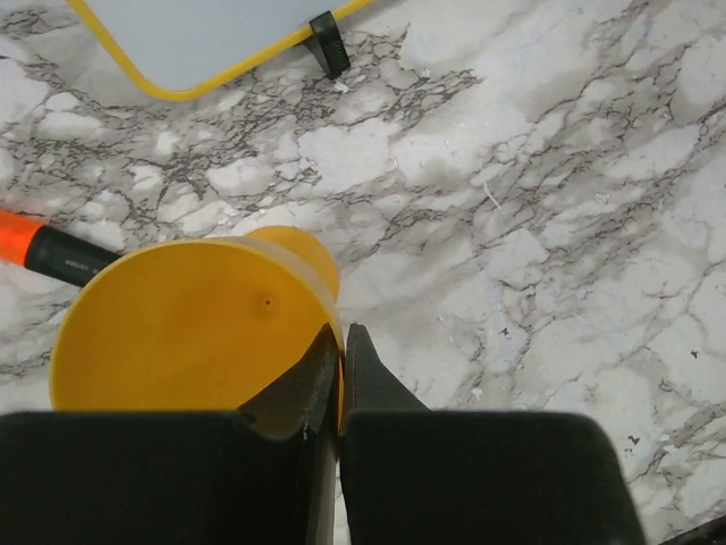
Depth-wise, which is further back, point (20, 471) or point (491, 70)?
Point (491, 70)
Estimate depth: point (442, 312).
0.302 metres
Could you work out the distance between point (165, 152) and point (528, 323)?
0.262 metres
What distance separates point (528, 323) from the camera?
0.311 metres
Does point (271, 174) lie beyond 0.41 metres of the camera? Answer yes or no.
No
